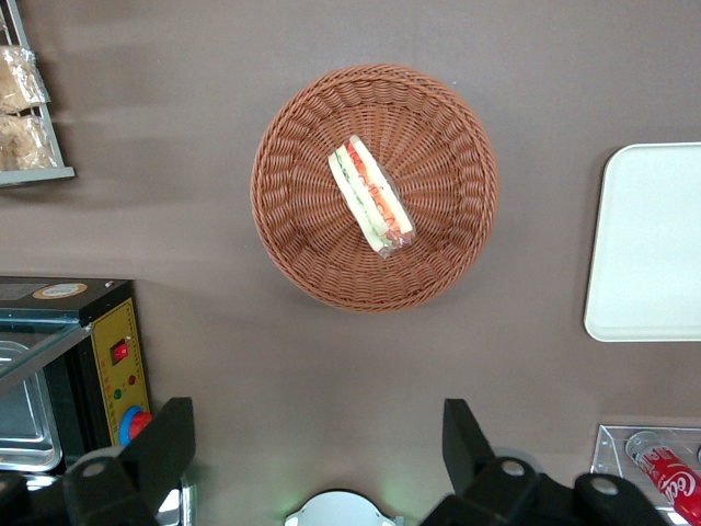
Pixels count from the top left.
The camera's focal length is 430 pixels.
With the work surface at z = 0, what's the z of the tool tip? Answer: about 42.3 centimetres
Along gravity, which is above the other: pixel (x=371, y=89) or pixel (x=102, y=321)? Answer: pixel (x=102, y=321)
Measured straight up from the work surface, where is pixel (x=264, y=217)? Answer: about 5.4 centimetres
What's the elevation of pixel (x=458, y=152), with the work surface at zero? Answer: about 2.5 centimetres
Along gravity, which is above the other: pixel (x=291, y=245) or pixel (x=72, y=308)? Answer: pixel (x=72, y=308)
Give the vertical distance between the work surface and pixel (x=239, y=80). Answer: about 0.0 centimetres
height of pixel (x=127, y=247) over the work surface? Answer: about 0.0 centimetres
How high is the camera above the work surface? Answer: about 56.3 centimetres
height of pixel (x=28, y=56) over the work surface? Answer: about 2.5 centimetres
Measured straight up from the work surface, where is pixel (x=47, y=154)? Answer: about 3.1 centimetres
